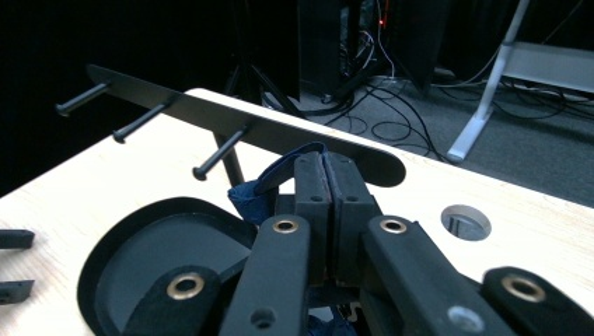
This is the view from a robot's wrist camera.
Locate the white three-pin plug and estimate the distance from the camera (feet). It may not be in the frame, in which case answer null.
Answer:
null
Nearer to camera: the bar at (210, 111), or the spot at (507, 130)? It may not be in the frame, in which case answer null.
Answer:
the bar at (210, 111)
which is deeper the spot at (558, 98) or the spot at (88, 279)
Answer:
the spot at (558, 98)
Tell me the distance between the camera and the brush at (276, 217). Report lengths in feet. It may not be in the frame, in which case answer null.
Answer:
null
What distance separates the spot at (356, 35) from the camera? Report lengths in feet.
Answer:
5.4 feet
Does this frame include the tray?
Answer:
yep
